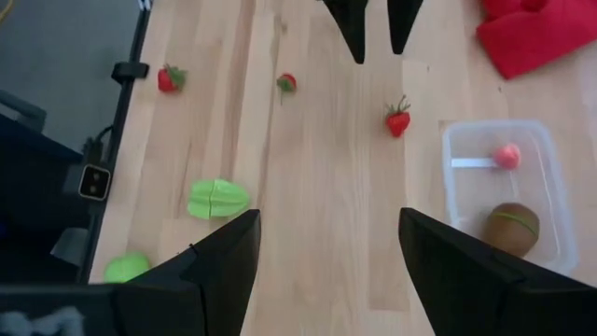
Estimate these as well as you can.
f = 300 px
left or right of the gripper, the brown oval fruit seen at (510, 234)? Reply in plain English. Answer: For alignment with the brown oval fruit seen at (510, 234), the direction of travel is right.
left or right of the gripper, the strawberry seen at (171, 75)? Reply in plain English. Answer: For alignment with the strawberry seen at (171, 75), the direction of travel is left.
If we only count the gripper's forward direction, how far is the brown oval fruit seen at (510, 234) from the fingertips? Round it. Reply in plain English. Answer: Only counting the approach direction, the brown oval fruit seen at (510, 234) is forward of the fingertip plane by 18 cm.
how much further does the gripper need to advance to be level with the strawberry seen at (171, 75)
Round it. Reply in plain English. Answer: The gripper's remaining advance to be level with the strawberry seen at (171, 75) is 37 cm.
